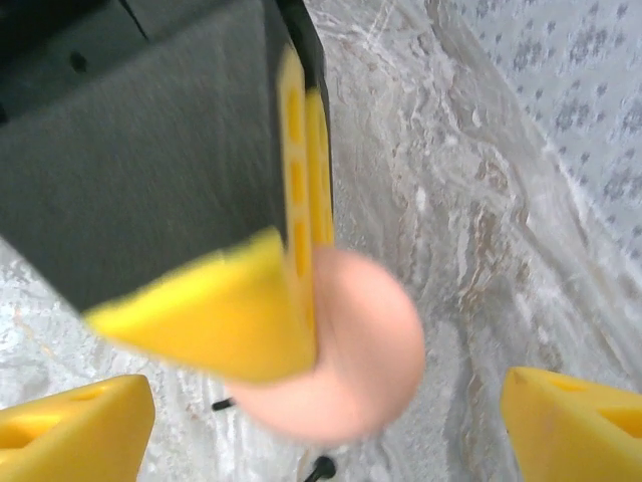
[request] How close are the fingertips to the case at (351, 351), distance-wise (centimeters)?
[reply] 1.7
